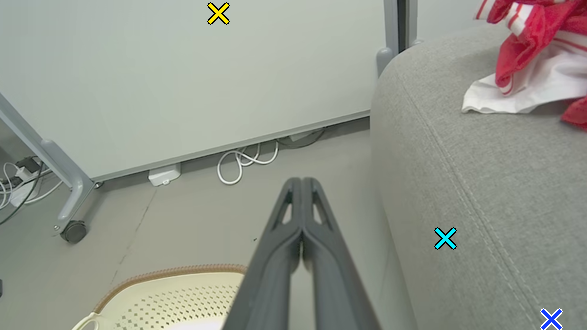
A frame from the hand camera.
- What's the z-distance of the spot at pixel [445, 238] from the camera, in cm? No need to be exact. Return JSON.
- {"result_cm": 23}
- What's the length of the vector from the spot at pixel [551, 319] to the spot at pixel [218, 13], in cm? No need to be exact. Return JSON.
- {"result_cm": 70}
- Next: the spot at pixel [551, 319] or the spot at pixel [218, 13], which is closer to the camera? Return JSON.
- {"result": "spot at pixel [551, 319]"}
